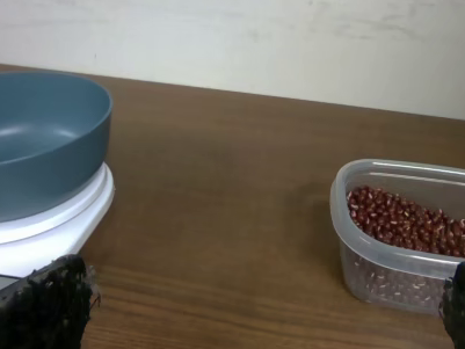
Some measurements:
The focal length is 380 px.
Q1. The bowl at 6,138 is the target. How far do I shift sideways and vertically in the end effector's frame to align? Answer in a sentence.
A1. Move the gripper 26.0 cm to the left and 7.8 cm down.

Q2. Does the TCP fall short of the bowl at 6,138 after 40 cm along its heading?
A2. no

